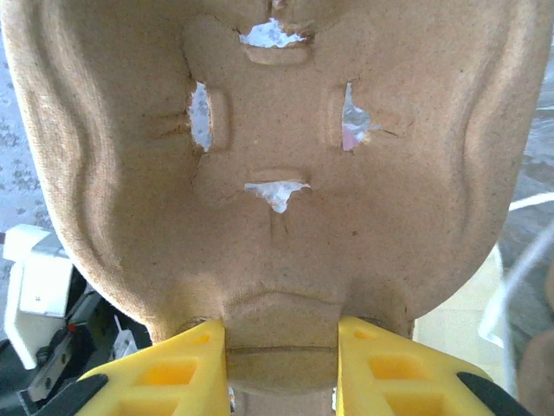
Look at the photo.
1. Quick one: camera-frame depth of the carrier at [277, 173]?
108 millimeters
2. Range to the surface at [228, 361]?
81 millimeters
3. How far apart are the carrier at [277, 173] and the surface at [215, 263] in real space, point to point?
35 millimeters
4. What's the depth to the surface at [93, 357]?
226 millimeters
